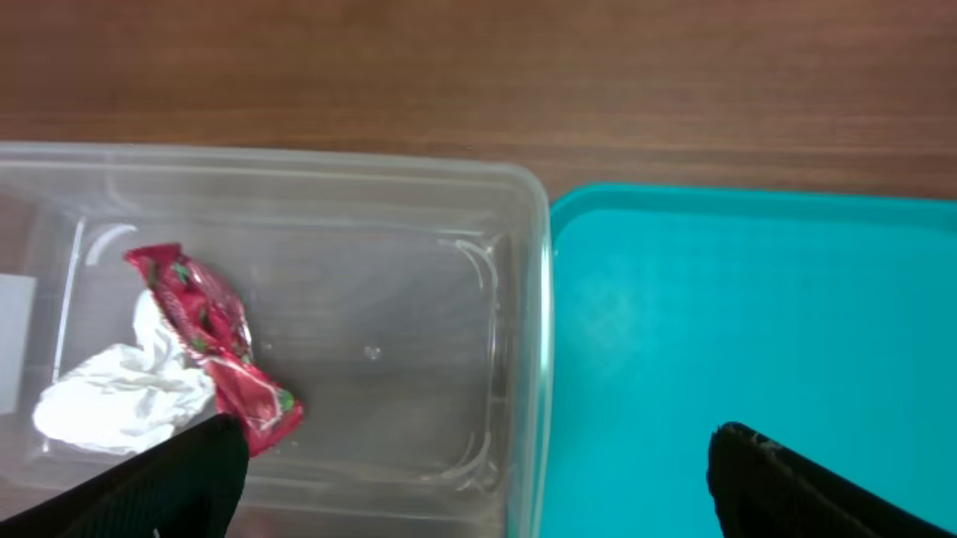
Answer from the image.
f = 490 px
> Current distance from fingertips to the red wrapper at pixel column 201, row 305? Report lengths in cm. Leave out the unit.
24.3
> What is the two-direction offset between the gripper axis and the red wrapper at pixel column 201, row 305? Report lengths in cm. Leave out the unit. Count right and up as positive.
[-16.0, -6.8]
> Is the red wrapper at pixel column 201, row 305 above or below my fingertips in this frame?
above
